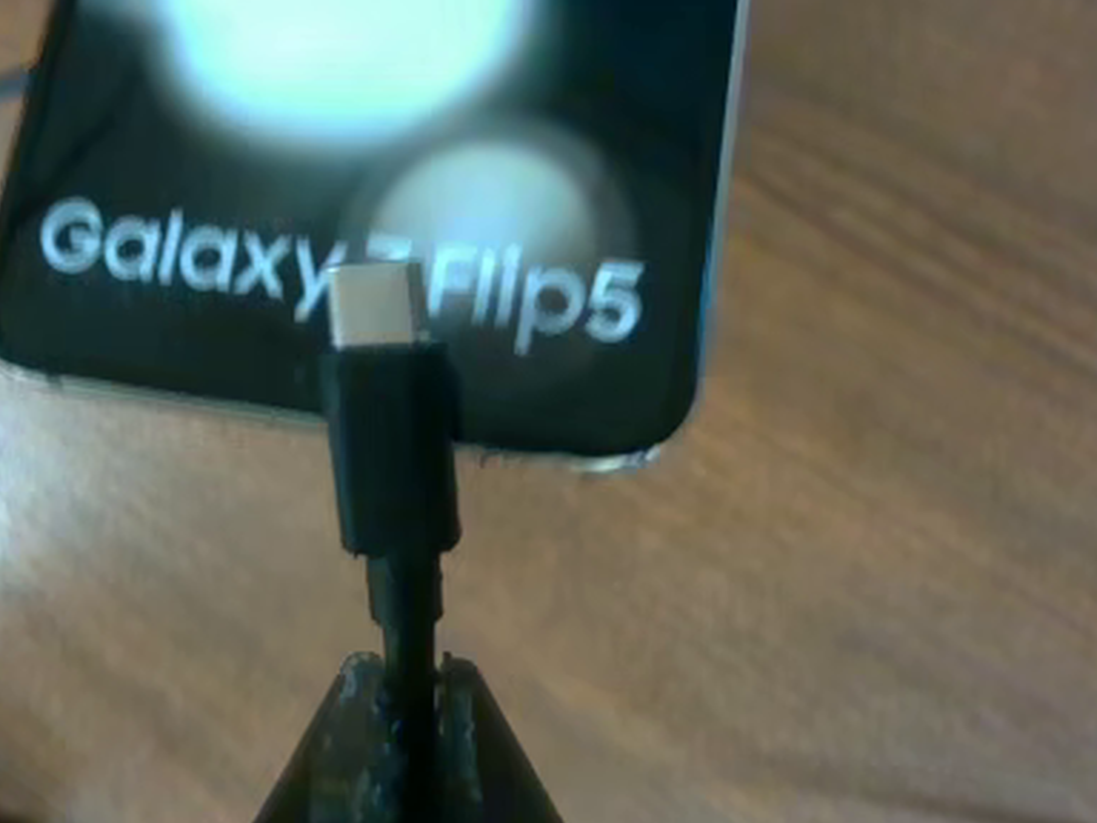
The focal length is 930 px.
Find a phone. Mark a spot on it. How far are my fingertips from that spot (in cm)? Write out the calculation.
Where the fingertips would meet: pixel (422, 704), depth ≈ 9.5 cm
Phone: pixel (395, 47), depth ≈ 9.3 cm
Ahead = object depth − fingertip depth = 9.3 − 9.5 = -0.2 cm
Right of the fingertips ≈ -0.3 cm
Down from the fingertips ≈ -6.7 cm
Straight-line distance = √(ahead² + right² + down²) = √((-0.2)² + (-0.3)² + (-6.7)²) = 6.7 cm
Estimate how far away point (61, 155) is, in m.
0.095
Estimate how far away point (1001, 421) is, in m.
0.288
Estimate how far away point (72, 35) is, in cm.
9.8
